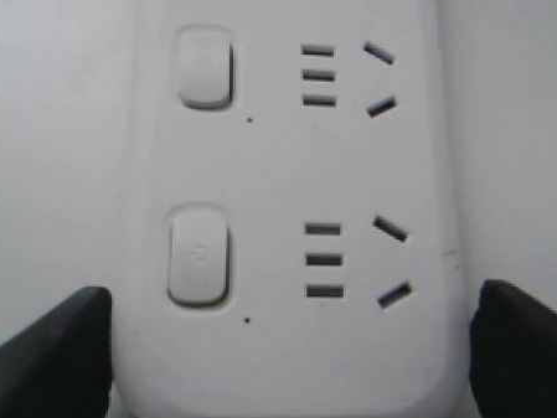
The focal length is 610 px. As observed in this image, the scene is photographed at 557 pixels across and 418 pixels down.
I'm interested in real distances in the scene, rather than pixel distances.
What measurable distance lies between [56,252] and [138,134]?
0.126 ft

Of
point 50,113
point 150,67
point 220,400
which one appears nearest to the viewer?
point 220,400

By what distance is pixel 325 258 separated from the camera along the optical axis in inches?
4.80

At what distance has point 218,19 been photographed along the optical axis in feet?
0.445

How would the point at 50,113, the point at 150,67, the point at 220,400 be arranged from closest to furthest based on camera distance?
the point at 220,400 < the point at 150,67 < the point at 50,113

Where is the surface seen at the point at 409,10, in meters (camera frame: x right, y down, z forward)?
(0.031, -0.047, 0.144)

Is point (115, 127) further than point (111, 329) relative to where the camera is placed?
Yes

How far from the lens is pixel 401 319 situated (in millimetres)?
120

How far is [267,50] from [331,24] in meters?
0.017

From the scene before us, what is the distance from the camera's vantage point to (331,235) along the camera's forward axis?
12.4cm

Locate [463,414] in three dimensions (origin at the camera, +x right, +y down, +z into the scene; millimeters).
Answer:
(27, 30, 90)

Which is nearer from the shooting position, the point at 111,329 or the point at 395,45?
the point at 111,329

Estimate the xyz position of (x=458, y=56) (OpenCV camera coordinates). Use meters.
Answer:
(0.052, -0.044, 0.176)

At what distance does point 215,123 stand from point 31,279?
0.057 meters

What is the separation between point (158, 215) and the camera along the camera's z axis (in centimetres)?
12.1

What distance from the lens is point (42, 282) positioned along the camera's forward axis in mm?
142

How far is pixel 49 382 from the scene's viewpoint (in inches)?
3.55

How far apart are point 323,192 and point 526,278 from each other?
6.7cm

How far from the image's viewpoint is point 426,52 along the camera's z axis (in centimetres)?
14.1

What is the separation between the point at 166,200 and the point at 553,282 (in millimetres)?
103

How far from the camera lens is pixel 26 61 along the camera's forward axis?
0.516 feet

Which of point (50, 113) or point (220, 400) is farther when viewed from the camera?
point (50, 113)

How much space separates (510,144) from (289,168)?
76 mm
